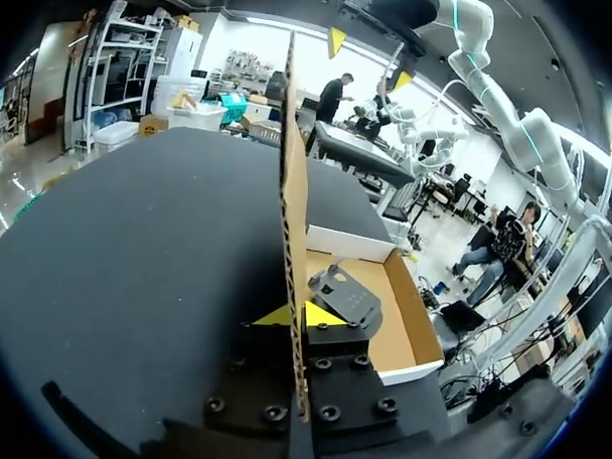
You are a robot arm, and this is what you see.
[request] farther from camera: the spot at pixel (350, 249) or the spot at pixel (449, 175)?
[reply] spot at pixel (449, 175)
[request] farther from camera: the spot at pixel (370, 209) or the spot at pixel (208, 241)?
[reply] spot at pixel (370, 209)
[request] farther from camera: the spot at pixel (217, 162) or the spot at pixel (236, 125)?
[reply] spot at pixel (236, 125)
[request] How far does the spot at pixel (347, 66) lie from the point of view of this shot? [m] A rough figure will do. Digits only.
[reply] 3.64
